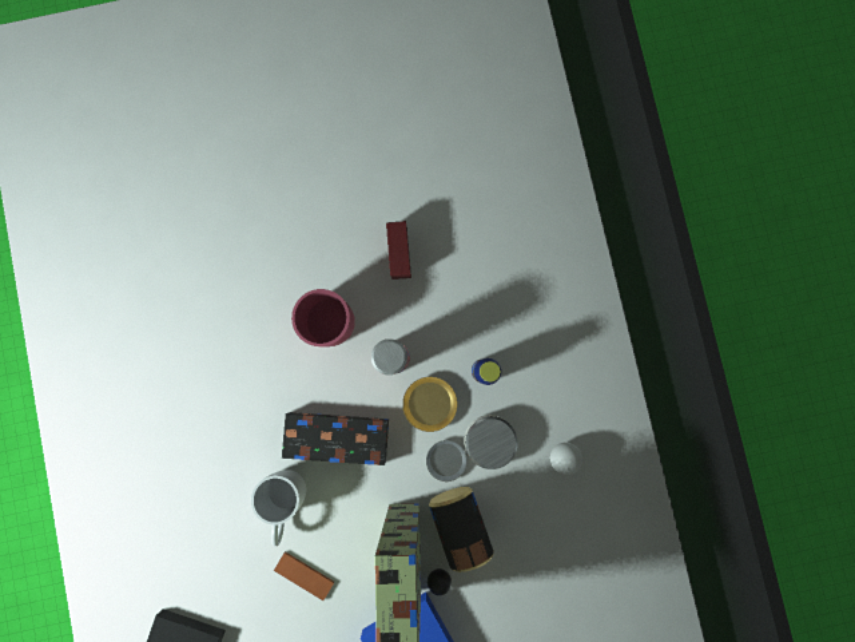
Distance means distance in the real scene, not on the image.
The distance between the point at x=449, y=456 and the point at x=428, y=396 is 4.2 inches.
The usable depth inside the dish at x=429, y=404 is 0.5 inches.
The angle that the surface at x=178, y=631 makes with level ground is 1°.
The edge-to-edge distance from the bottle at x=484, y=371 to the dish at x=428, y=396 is 1.6 inches.
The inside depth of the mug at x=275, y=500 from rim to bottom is 2.7 inches.
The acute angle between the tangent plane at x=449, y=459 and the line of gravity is 90°.
